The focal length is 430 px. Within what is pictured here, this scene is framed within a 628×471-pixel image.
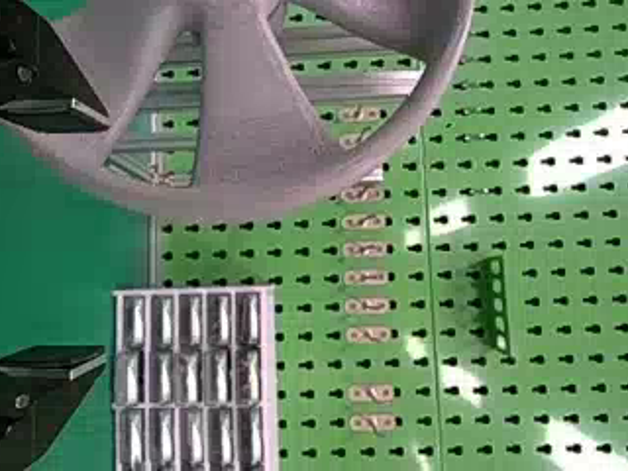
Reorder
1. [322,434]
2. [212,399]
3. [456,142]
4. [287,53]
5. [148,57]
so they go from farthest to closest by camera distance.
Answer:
[456,142] → [322,434] → [212,399] → [287,53] → [148,57]

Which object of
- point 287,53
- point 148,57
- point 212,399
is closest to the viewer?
point 148,57

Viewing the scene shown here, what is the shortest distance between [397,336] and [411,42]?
0.582m

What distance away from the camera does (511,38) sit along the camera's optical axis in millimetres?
803

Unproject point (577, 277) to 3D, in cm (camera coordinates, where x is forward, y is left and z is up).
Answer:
(75.6, -45.9, -7.4)

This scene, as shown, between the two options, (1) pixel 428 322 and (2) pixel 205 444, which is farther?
(1) pixel 428 322

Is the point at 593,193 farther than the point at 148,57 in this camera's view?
Yes

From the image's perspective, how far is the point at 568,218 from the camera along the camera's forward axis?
767 mm

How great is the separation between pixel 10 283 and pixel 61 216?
112 millimetres

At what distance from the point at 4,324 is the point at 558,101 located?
0.904m

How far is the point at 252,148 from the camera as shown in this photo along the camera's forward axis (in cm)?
23.4

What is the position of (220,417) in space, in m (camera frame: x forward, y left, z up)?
(0.575, 0.129, -0.251)

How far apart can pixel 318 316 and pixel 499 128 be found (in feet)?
1.547

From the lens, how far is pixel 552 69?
2.614 ft

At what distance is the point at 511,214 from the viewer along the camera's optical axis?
0.767 metres

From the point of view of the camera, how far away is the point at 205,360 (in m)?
0.580

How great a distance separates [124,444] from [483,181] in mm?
718

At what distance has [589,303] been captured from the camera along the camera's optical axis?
2.486 feet

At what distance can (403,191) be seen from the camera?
2.529 feet

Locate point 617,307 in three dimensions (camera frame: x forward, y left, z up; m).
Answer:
(0.751, -0.523, -0.124)

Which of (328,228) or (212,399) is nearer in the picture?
(212,399)

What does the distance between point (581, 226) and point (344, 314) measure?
1.466 ft

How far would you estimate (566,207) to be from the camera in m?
0.769
